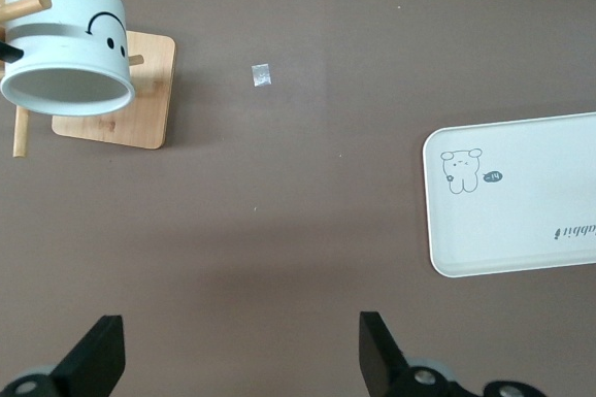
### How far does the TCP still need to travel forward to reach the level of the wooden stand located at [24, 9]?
9.3 centimeters more.

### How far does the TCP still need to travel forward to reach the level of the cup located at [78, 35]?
13.5 centimeters more.

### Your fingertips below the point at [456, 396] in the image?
No.

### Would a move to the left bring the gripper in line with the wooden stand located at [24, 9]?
yes

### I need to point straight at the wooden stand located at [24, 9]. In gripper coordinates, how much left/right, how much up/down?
Shift 14.1 centimeters left and 15.4 centimeters up.

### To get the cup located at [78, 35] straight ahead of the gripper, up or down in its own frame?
The gripper should go up.

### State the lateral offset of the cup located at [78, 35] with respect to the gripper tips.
My estimate is 12.7 centimeters left.

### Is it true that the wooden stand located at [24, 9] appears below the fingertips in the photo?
No.

